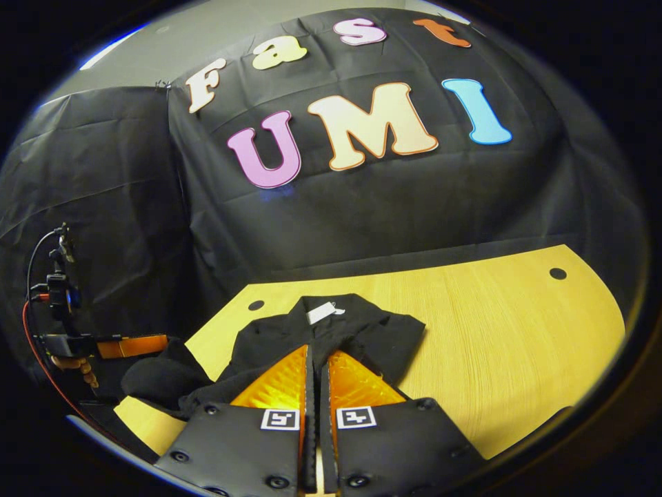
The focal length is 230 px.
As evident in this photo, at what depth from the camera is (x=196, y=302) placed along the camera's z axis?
2.838 ft

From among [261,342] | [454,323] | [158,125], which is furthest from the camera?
[158,125]

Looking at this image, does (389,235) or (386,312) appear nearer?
(386,312)

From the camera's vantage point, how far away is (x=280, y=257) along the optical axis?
3.001ft

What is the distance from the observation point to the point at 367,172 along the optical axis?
0.692m

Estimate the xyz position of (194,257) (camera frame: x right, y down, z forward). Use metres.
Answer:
(-0.622, 0.030, 0.905)

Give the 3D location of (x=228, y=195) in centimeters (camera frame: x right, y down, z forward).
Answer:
(-41.7, -26.0, 85.7)

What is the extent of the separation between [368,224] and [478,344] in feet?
1.837

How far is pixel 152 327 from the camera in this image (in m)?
0.613

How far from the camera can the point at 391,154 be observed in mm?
644

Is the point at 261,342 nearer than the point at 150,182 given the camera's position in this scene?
Yes

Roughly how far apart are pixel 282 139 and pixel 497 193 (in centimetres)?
75.8

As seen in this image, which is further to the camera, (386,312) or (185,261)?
(185,261)

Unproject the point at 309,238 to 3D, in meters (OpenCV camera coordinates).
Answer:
(-0.077, -0.044, 0.845)

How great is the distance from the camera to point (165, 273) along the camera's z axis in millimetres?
740

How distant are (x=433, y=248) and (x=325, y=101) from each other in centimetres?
67.2

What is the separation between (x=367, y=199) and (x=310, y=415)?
725 millimetres

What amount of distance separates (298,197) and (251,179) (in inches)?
8.37

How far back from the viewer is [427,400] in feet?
0.209

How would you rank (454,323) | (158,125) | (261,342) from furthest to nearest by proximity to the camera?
(158,125) → (261,342) → (454,323)

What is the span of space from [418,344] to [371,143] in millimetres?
638

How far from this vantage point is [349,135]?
652 millimetres

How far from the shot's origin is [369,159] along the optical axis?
26.41 inches
